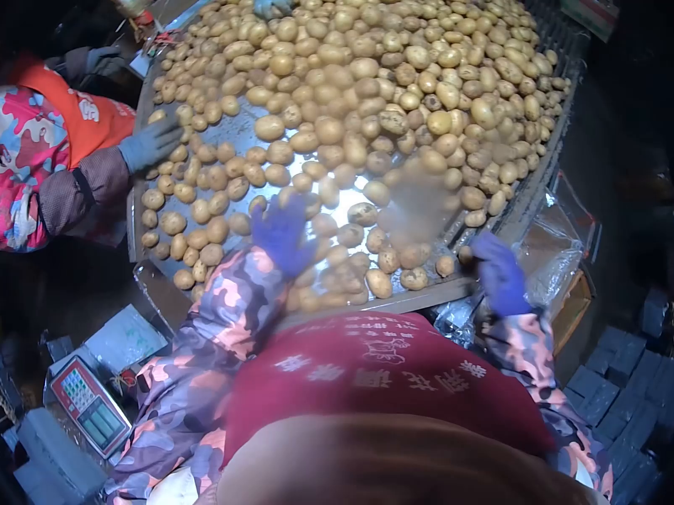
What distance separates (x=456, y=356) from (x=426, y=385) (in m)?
0.084

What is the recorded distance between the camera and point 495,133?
0.441 meters

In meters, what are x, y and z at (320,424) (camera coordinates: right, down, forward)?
(-0.009, 0.094, 0.120)

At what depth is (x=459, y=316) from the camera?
496mm

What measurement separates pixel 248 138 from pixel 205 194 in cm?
15.2

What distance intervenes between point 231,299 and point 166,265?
31.6cm

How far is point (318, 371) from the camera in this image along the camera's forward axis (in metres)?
0.185

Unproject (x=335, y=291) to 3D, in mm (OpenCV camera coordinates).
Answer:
(-2, 72, 483)

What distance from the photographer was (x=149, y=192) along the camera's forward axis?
46.0 cm

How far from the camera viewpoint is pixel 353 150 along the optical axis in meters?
0.433

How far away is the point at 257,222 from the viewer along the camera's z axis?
451mm

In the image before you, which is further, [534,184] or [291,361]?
[534,184]

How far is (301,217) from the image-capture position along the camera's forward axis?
0.452 meters

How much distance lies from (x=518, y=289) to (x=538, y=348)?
98 millimetres

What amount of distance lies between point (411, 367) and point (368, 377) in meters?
0.042

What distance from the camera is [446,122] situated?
414 mm

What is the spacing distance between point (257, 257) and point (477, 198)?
0.427m

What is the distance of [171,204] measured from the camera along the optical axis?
50.2cm

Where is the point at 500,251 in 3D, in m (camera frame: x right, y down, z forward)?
(0.250, -0.003, 0.340)
